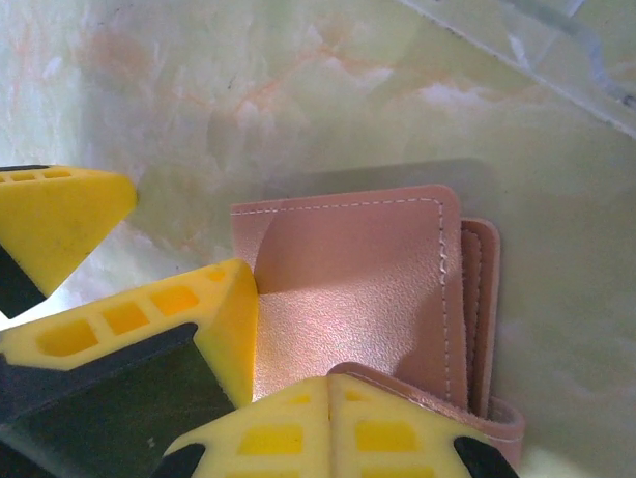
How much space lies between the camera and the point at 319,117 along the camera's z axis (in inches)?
4.46

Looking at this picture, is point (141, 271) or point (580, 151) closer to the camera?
point (580, 151)

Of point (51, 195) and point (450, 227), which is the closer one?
point (450, 227)

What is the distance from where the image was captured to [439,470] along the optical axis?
5.6 cm

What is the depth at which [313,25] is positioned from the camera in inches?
4.32

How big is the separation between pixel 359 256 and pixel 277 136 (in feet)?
0.164

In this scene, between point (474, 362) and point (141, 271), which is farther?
point (141, 271)

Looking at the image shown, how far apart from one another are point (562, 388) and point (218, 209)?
0.118 m

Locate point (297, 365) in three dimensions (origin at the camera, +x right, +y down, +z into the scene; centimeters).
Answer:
(-0.6, 3.7, 11.7)

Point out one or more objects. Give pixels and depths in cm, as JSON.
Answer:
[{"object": "card holder", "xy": [348, 288], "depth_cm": 10.2}, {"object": "grey rounded-corner sheet", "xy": [462, 175], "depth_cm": 9.0}]

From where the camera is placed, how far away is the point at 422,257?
0.089m

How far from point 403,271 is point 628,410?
0.165ft

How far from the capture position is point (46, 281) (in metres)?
0.177

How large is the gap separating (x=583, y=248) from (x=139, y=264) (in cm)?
18.3

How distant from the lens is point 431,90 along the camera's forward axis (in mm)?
92

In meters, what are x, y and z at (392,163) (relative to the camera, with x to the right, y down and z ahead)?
(0.019, -0.019, 0.101)

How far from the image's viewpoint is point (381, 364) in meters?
0.099

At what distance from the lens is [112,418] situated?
0.078 metres
